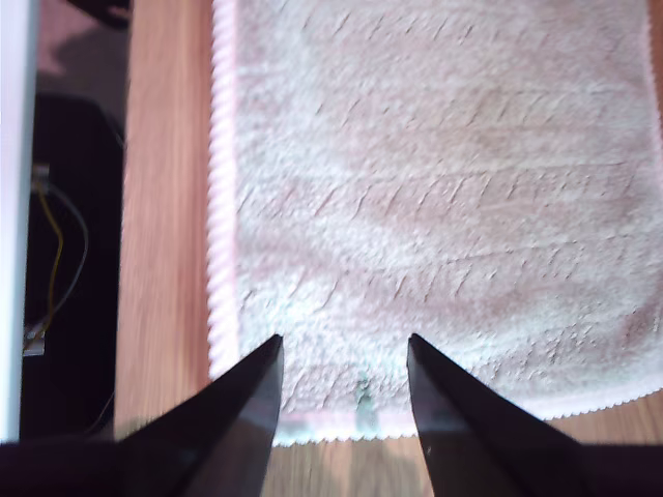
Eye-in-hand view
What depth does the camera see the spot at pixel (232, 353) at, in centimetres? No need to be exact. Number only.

18

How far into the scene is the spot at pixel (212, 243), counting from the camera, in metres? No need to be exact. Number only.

0.18

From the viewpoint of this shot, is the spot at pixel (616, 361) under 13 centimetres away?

no

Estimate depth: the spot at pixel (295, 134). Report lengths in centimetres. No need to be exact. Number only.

20

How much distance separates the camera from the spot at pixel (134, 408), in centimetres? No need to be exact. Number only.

17

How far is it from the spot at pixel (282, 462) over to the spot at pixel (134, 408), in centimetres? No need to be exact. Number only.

6

